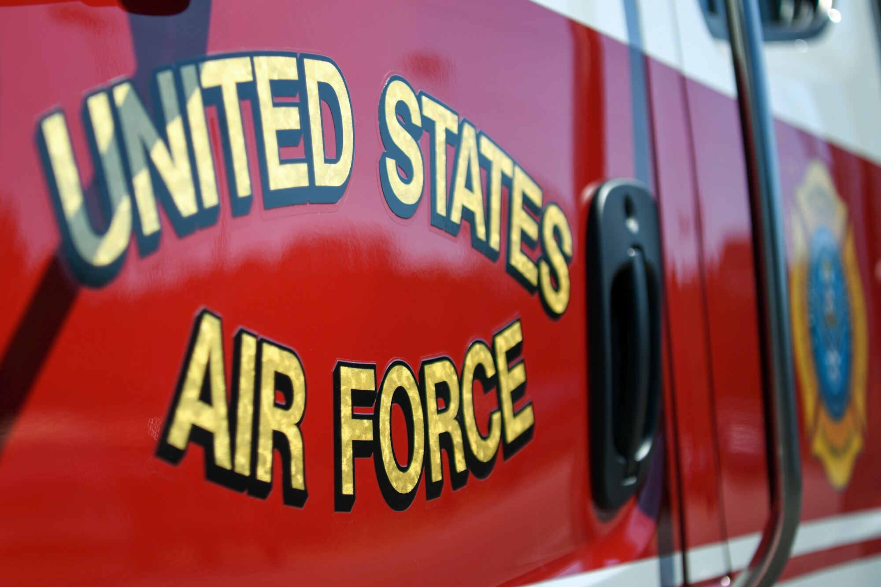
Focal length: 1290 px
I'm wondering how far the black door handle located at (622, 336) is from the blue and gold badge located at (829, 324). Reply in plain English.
The black door handle located at (622, 336) lies at a distance from the blue and gold badge located at (829, 324) of about 13.8 inches.

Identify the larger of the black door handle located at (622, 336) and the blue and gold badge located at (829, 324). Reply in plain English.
Of the two objects, the black door handle located at (622, 336) and the blue and gold badge located at (829, 324), the larger is the blue and gold badge.

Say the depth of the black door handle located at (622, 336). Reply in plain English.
In camera coordinates, the black door handle located at (622, 336) has a depth of 42.2 inches.

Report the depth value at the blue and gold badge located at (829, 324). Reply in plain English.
From the viewpoint of this photo, the blue and gold badge located at (829, 324) is 51.9 inches away.

